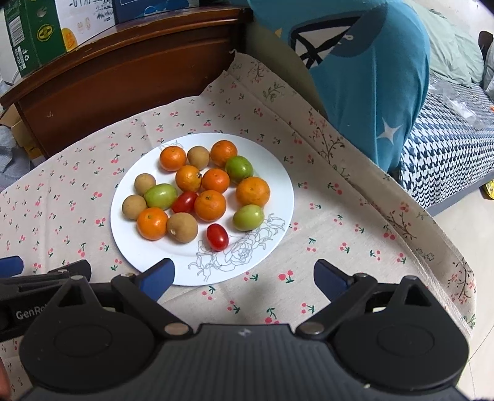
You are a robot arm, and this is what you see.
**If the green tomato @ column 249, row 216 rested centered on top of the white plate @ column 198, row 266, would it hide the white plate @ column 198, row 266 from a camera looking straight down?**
no

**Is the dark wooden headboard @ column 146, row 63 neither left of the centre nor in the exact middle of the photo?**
no

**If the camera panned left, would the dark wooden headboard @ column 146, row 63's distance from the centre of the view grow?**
no

